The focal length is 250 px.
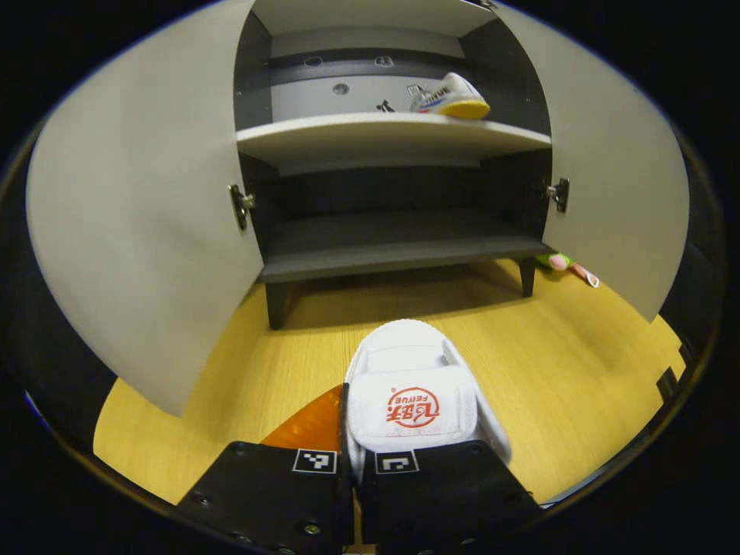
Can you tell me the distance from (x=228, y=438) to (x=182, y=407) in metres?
0.140

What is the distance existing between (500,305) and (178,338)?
1.402 ft

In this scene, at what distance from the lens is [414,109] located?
0.975ft

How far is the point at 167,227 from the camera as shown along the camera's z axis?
0.397 feet

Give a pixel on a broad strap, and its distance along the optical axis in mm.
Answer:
[413, 385], 101 mm

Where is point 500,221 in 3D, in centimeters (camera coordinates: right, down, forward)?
(25.0, -12.2, 41.4)

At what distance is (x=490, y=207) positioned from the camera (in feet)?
1.532

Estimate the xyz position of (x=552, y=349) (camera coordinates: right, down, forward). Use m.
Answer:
(0.263, 0.116, 0.269)

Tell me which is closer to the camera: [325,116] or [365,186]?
[325,116]

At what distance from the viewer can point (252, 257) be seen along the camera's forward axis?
26.5 centimetres

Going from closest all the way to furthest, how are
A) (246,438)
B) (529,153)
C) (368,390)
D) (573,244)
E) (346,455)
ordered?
(346,455)
(368,390)
(246,438)
(573,244)
(529,153)

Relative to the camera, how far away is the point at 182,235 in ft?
0.455

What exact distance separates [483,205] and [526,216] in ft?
0.510

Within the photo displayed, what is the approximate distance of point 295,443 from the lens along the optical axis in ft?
0.250

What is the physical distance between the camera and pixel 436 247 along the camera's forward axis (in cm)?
32.7

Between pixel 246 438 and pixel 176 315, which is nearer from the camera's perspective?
pixel 176 315

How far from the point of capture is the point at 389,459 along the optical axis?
0.204ft

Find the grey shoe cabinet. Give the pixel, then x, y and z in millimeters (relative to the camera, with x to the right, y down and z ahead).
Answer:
(390, 135), at (28, -211, 272)

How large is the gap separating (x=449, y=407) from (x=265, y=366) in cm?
28.6

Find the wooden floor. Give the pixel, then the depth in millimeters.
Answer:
(567,362), 242 millimeters
